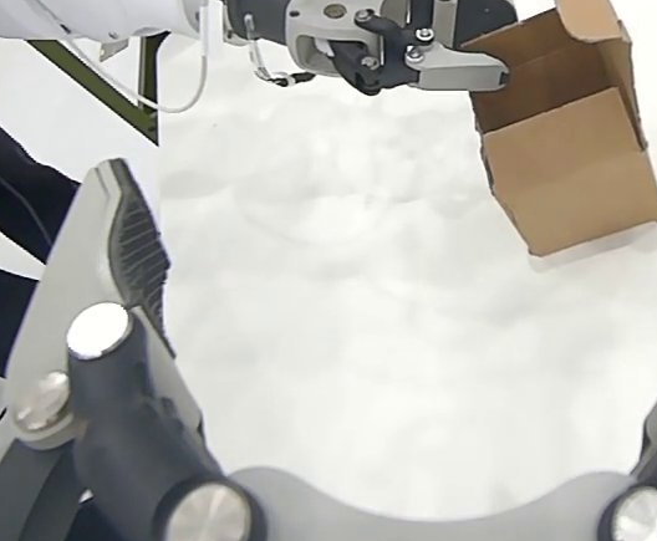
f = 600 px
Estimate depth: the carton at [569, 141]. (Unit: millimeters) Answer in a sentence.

The distance between the lens and the carton at [569, 141] is 276 mm.

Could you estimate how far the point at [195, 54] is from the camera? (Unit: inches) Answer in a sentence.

The point at [195, 54] lies at roughly 26.3 in from the camera.

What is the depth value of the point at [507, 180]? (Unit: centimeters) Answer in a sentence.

The point at [507, 180] is at a depth of 29.6 cm.

